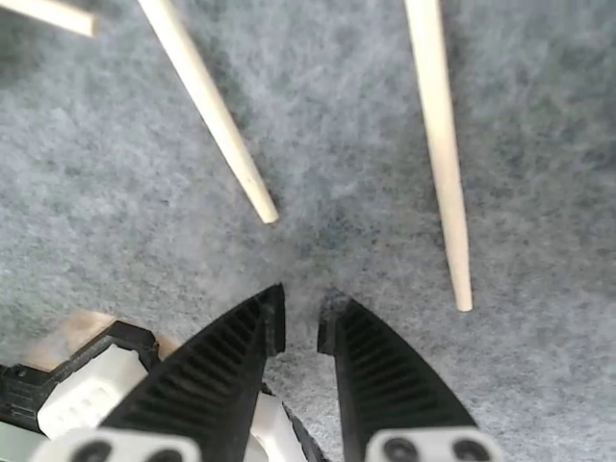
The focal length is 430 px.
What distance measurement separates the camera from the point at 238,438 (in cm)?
8.6

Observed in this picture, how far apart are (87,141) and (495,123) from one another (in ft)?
0.336

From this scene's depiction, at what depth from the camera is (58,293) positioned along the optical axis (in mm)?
154

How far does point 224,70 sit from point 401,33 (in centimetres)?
4.0

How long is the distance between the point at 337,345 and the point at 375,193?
0.041 meters

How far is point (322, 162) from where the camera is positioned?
108 mm

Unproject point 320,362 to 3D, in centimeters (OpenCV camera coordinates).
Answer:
(0.1, 4.5, 15.0)

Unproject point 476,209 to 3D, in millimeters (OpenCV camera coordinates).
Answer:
(40, -6, 109)

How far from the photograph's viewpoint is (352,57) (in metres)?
0.092

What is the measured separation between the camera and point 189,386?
0.286 feet

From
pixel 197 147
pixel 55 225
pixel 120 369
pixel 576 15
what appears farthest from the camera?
pixel 120 369

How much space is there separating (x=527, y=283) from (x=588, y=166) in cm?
3.6

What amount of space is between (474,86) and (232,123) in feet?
0.180

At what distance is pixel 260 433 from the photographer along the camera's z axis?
0.154 m

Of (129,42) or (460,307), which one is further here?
(460,307)

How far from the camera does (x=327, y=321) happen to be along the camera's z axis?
128mm

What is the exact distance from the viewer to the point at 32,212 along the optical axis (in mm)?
133

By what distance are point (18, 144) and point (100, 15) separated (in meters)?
0.048

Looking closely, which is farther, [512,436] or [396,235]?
[512,436]

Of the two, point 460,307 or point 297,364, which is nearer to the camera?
point 460,307

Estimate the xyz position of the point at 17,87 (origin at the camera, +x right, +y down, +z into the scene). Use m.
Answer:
(-0.076, -0.037, 0.109)

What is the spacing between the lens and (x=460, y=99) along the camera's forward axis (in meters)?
0.095

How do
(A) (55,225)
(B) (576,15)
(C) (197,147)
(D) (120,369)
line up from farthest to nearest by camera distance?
(D) (120,369) → (A) (55,225) → (C) (197,147) → (B) (576,15)
